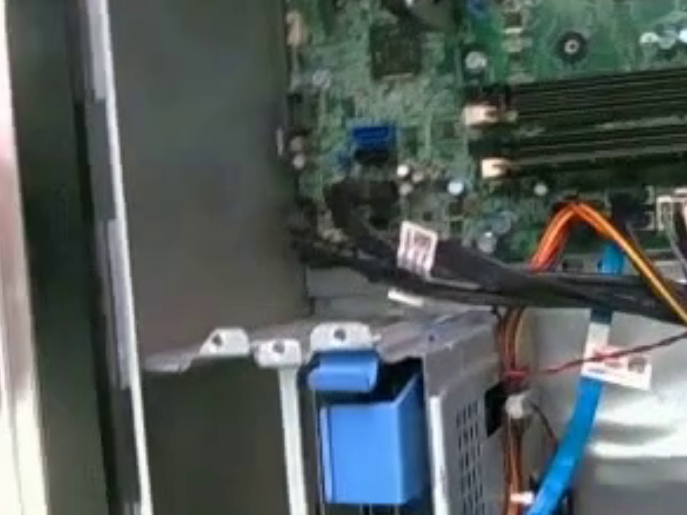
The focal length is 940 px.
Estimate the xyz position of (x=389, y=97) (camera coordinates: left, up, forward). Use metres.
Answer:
(-0.019, 0.065, 0.384)

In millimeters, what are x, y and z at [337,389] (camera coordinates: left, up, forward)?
(1, -34, 241)

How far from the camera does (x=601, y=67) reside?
0.351 meters

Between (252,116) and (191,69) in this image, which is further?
(252,116)

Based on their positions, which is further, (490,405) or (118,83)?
(490,405)

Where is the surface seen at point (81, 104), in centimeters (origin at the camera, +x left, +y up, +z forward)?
(6.7, 4.0, 25.6)

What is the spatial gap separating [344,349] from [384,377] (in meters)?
0.015

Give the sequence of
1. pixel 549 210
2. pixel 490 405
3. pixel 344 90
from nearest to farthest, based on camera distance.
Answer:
pixel 490 405, pixel 549 210, pixel 344 90

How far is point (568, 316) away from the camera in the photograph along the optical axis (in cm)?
35.1

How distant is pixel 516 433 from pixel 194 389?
109 millimetres

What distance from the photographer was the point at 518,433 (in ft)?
1.038

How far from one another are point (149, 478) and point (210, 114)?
0.419ft

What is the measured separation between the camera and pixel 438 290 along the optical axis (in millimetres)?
317

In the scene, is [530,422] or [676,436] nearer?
[530,422]

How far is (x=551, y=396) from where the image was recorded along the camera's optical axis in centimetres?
37.4

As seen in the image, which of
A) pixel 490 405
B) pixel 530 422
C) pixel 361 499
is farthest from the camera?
pixel 530 422

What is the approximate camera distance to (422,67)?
37.9 centimetres

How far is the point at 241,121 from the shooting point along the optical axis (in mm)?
354

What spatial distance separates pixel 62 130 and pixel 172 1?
0.071 m

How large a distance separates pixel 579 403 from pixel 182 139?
156mm

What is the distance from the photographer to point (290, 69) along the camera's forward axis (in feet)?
1.314

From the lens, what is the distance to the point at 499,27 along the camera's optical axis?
0.366m

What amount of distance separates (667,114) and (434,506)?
6.91 inches
